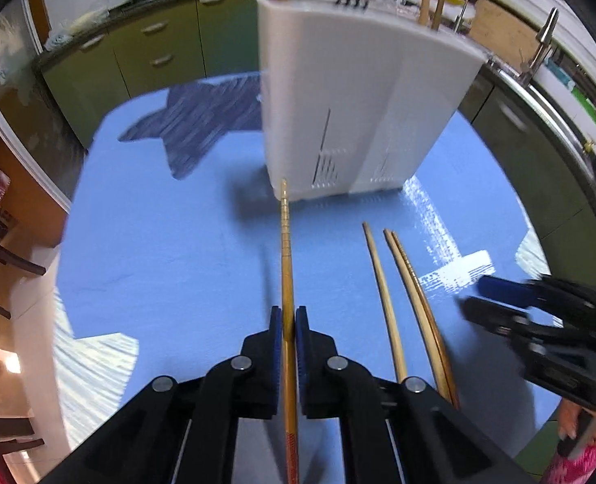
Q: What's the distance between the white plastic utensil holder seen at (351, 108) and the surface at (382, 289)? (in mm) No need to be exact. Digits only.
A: 129
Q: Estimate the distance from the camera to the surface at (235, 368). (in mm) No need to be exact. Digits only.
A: 73
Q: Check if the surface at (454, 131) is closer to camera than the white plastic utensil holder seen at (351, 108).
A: nope
